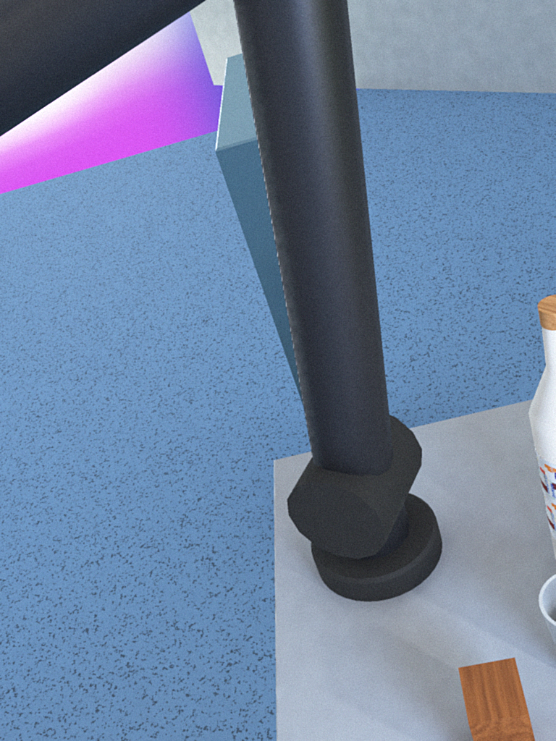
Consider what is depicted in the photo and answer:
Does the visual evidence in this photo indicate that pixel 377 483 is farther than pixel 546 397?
Yes

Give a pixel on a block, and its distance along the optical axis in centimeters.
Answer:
(496, 702), 77.4 centimeters

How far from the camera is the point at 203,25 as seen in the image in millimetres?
5651

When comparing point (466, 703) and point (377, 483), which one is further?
point (377, 483)

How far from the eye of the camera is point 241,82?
1.971 m

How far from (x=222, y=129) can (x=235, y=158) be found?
0.097 meters

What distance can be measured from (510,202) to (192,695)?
2238 mm

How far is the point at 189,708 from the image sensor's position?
209.4cm

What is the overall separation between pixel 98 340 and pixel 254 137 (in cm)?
205.2

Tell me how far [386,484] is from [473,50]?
3931 mm

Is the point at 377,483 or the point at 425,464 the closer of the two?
the point at 377,483

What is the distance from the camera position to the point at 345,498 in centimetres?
92.4

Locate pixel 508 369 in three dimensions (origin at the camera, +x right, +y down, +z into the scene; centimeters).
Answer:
(66.2, -0.3, 274.4)

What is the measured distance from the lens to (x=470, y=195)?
3.699 m

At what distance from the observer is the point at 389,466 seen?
0.949 meters

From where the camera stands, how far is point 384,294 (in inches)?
129.16

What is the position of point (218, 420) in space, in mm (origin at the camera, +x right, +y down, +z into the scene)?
(-185, 156, 2954)

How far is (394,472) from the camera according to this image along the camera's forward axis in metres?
0.953
